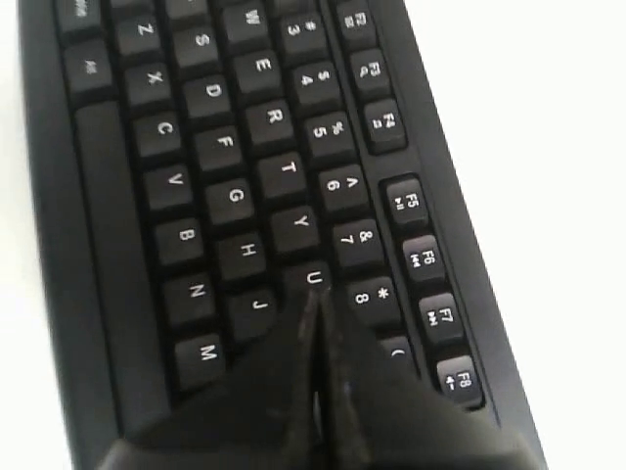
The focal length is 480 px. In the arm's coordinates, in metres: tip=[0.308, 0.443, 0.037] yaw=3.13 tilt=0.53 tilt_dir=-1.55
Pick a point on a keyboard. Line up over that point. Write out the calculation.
Keyboard: at (236, 154)
Where the gripper would land: (317, 340)
Error right in the image ~ -0.029 m
Error up in the image ~ 0.061 m
Image right, in the arm's axes = (cos(yaw), sin(yaw)) = (cos(3.13), sin(3.13)) = (-1.000, 0.012)
Image up, in the arm's axes = (-sin(yaw), cos(yaw)) = (-0.012, -1.000)
Move = error right * image right + error up * image up = -0.029 * (-1.000, 0.012) + 0.061 * (-0.012, -1.000) = (0.028, -0.061) m
New position = tip + move = (0.308, 0.443) + (0.028, -0.061) = (0.336, 0.382) m
Length of the move = sqrt(0.028**2 + (-0.061)**2) = 0.067 m
Already lined up (within 0.02 m)? 0.067 >= 0.02, so no
